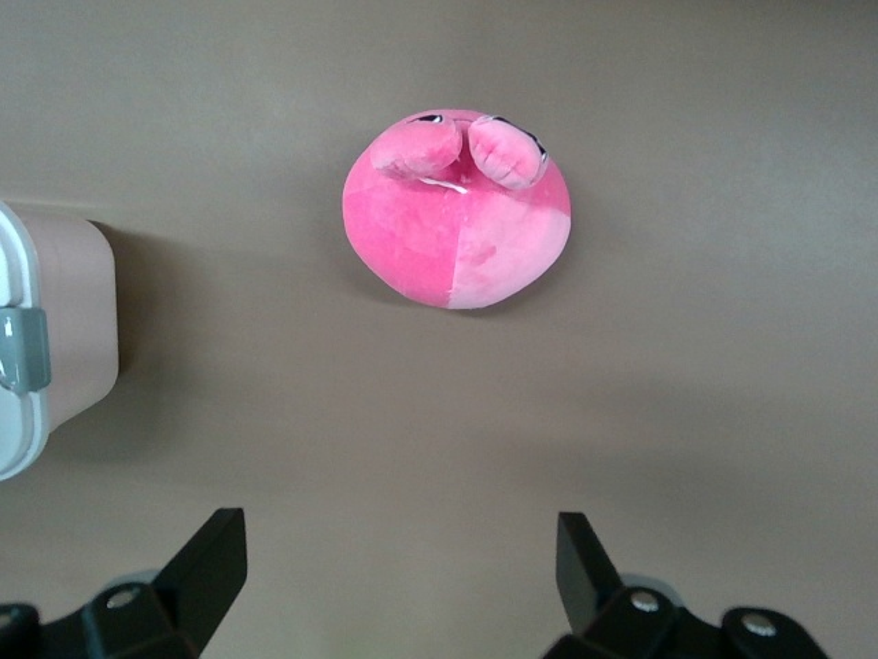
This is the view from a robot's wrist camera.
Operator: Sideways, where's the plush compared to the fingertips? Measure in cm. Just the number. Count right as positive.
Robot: +2.3
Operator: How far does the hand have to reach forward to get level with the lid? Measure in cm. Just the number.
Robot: 23.8
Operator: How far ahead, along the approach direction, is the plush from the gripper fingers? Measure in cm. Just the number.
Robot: 22.8
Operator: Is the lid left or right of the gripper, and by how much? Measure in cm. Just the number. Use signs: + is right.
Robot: -30.2
